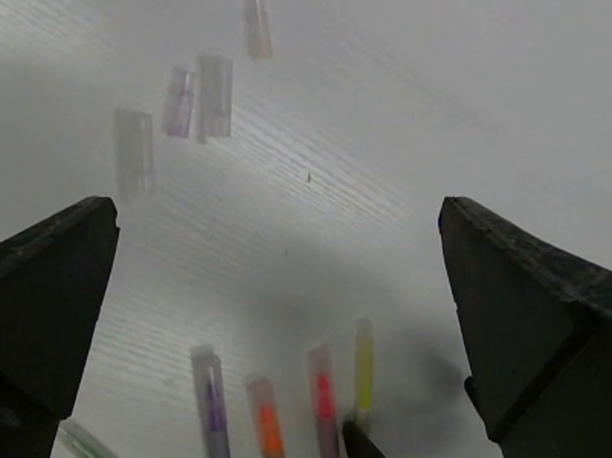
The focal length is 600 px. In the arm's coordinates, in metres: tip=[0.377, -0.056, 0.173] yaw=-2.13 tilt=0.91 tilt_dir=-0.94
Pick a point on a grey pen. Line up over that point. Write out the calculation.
Grey pen: pixel (206, 364)
Going straight down, the gripper lands at: (148, 156)
Error right in the picture ≈ 0.029 m
Error up in the picture ≈ -0.113 m
Picture right, in the arm's axes = (cos(yaw), sin(yaw)) = (cos(-2.13), sin(-2.13)) = (-0.531, -0.848)
Picture up, in the arm's axes = (-sin(yaw), cos(yaw)) = (0.848, -0.531)
Move = error right * picture right + error up * picture up = 0.029 * (-0.531, -0.848) + (-0.113) * (0.848, -0.531) = (-0.111, 0.035) m
Target = tip + move = (0.377, -0.056) + (-0.111, 0.035) = (0.266, -0.021) m
Length of the move = sqrt((-0.111)^2 + 0.035^2) = 0.116 m
Lined up before moving (within 0.02 m)? 0.116 >= 0.02, so no
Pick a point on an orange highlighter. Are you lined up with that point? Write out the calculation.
Orange highlighter: pixel (260, 390)
Going straight down, the gripper lands at: (148, 156)
Error right in the picture ≈ 0.059 m
Error up in the picture ≈ -0.134 m
Picture right, in the arm's axes = (cos(yaw), sin(yaw)) = (cos(-2.13), sin(-2.13)) = (-0.531, -0.848)
Picture up, in the arm's axes = (-sin(yaw), cos(yaw)) = (0.848, -0.531)
Move = error right * picture right + error up * picture up = 0.059 * (-0.531, -0.848) + (-0.134) * (0.848, -0.531) = (-0.145, 0.021) m
Target = tip + move = (0.377, -0.056) + (-0.145, 0.021) = (0.232, -0.035) m
Length of the move = sqrt((-0.145)^2 + 0.021^2) = 0.147 m
Lined up (within 0.02 m)? 0.147 >= 0.02, so no
